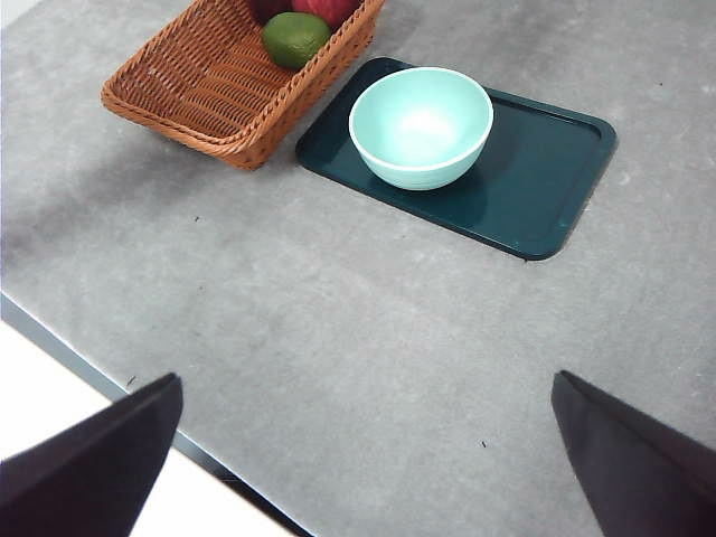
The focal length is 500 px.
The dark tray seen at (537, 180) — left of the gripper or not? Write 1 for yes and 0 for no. 0
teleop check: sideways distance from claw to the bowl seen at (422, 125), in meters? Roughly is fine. Right by 0.05 m.
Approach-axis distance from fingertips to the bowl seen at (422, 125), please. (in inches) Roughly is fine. About 15 in.
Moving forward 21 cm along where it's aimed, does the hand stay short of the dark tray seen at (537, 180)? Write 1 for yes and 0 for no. 1
